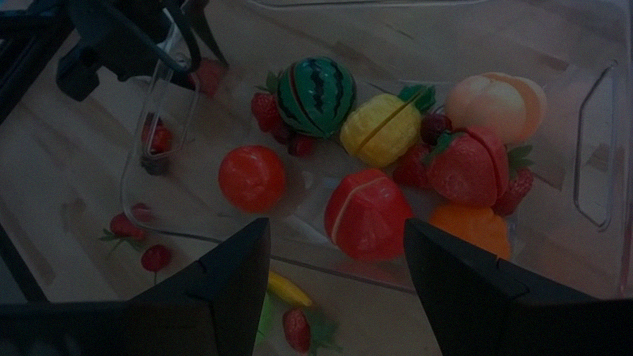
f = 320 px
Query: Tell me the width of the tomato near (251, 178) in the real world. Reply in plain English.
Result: roughly 5 centimetres
